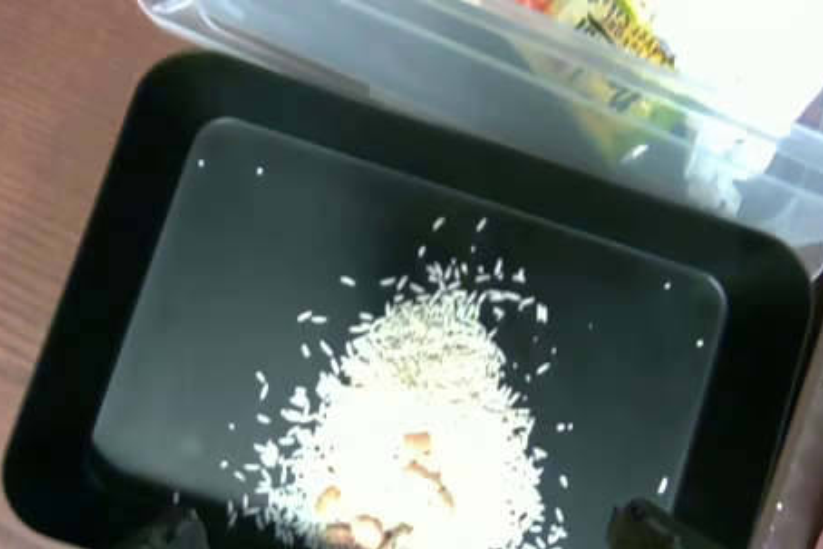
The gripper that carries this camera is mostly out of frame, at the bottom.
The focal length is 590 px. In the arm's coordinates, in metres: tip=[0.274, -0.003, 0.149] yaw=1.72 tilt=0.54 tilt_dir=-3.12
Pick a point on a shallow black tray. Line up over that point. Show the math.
Shallow black tray: pixel (86, 500)
Where the gripper would land: (372, 436)
Gap right in the image ≈ -0.114 m
Gap up in the image ≈ -0.025 m
Image right, in the arm's axes = (cos(yaw), sin(yaw)) = (cos(1.72), sin(1.72)) = (-0.149, 0.989)
Image up, in the arm's axes = (-sin(yaw), cos(yaw)) = (-0.989, -0.149)
Move = gap right · image right + gap up · image up = -0.114 · (-0.149, 0.989) + (-0.025) · (-0.989, -0.149) = (0.042, -0.109) m
New position = tip + move = (0.274, -0.003) + (0.042, -0.109) = (0.316, -0.112) m
Length of the move = √(0.042² + (-0.109)²) = 0.117 m
Lined up already (within 0.02 m)? 0.117 ≥ 0.02, so no
